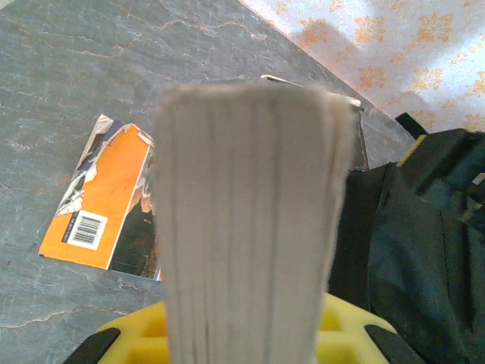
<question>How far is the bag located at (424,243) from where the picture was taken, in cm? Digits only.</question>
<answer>36.0</answer>
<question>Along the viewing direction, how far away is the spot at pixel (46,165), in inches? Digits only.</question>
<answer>12.4</answer>
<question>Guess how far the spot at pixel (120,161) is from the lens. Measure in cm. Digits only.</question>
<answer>33.2</answer>
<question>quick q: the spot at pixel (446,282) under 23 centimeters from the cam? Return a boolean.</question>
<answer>False</answer>
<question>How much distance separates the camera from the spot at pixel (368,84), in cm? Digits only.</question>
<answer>58.4</answer>
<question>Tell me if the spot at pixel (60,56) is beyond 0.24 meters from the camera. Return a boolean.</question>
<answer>True</answer>
